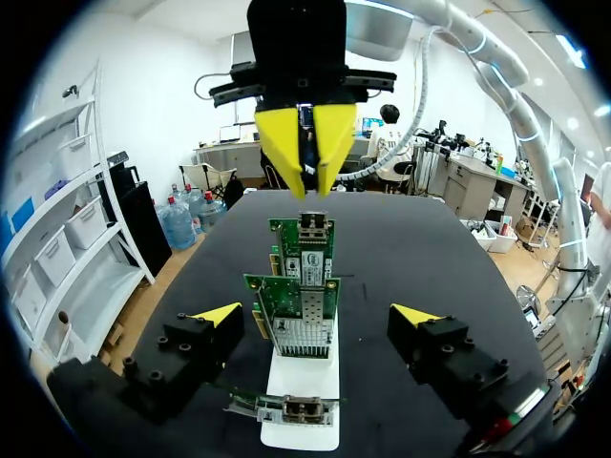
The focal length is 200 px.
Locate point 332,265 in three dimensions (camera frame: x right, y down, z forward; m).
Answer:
(0.032, 0.058, 0.357)

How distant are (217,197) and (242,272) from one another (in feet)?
6.518

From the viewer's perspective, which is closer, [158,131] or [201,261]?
[201,261]

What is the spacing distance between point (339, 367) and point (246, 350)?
118 millimetres

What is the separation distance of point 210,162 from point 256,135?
1033 millimetres

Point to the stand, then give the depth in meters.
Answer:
(301, 383), 0.178 meters

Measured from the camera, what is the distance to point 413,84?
2.074 meters

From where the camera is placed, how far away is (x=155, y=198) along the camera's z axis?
1591mm

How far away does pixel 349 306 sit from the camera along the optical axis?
0.921 feet

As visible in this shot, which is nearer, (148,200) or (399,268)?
(399,268)

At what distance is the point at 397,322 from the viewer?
0.317 ft

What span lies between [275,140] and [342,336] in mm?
239

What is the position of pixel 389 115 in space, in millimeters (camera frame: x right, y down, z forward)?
(725, -1151, 1631)

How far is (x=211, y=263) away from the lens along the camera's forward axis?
355 millimetres

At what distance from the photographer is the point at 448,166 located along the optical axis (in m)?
1.674

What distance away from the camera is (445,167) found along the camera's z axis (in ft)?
5.668

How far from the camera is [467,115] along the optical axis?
6.686 ft

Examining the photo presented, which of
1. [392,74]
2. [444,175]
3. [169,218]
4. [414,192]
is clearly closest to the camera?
[392,74]
